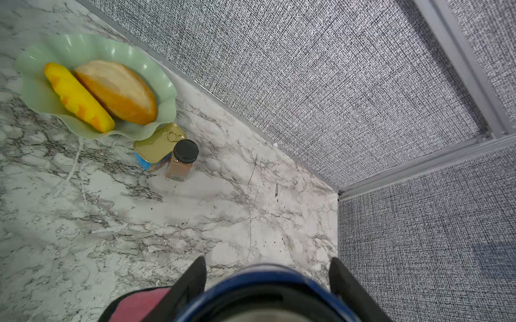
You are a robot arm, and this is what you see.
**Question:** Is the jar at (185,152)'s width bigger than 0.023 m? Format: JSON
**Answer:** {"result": true}

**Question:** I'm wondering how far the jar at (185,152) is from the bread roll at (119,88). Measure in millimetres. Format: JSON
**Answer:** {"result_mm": 174}

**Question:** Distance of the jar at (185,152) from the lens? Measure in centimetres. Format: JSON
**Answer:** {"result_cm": 33.2}

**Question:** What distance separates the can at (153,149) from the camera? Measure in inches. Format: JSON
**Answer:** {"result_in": 13.9}

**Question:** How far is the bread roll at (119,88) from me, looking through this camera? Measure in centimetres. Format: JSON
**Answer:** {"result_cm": 34.2}

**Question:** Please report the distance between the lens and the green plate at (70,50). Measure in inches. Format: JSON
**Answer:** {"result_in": 13.4}

